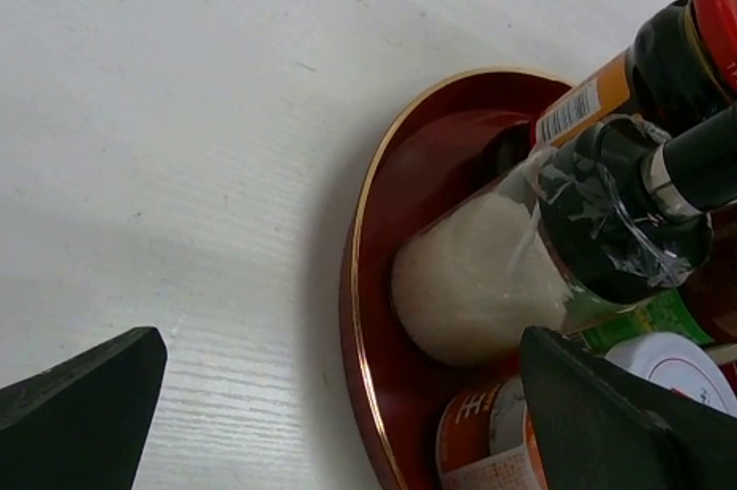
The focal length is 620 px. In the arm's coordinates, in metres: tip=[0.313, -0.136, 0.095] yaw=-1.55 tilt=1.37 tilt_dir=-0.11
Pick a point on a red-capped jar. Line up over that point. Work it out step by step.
Red-capped jar: pixel (723, 46)
Spot straight below the gripper: (220, 411)
Offset right in the picture ≈ 0.116 m
Offset up in the picture ≈ 0.109 m
Picture right, in the arm's axes = (cos(yaw), sin(yaw)) = (cos(-1.55), sin(-1.55)) = (0.021, -1.000)
Picture up, in the arm's axes = (-sin(yaw), cos(yaw)) = (1.000, 0.021)
Move = offset right × picture right + offset up × picture up = 0.116 × (0.021, -1.000) + 0.109 × (1.000, 0.021) = (0.111, -0.114) m
Target = tip + move = (0.313, -0.136) + (0.111, -0.114) = (0.424, -0.250) m
Length of the move = √(0.111² + (-0.114)²) = 0.159 m
Lined up before moving (within 0.02 m)? 0.159 ≥ 0.02, so no
